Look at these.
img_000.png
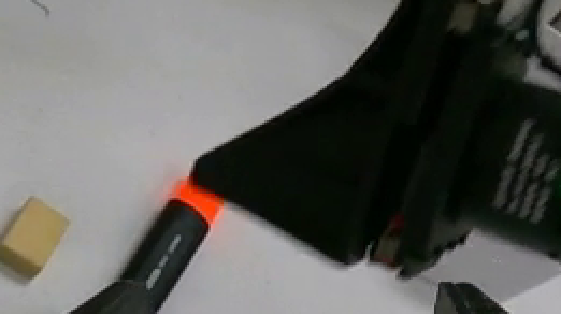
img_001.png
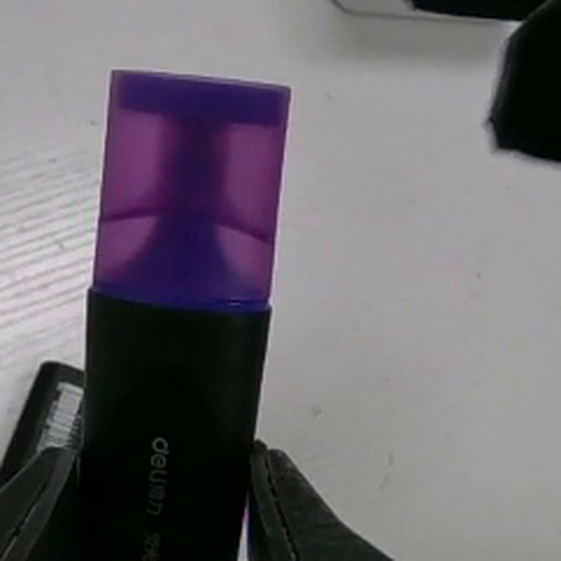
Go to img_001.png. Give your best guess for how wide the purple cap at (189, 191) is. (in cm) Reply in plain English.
The width across the purple cap at (189, 191) works out to 2.5 cm.
